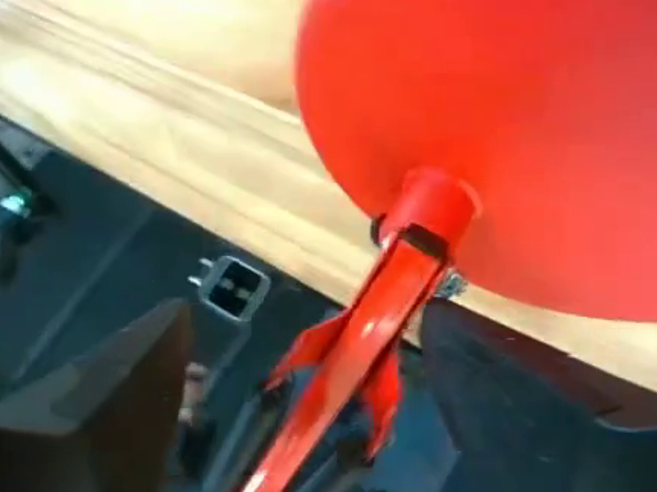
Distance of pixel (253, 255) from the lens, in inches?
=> 16
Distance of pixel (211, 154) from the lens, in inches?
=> 12
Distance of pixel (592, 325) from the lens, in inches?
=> 9
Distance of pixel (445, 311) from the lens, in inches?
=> 4
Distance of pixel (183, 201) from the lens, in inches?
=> 15
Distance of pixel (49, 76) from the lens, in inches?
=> 13
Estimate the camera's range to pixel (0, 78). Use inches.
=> 16
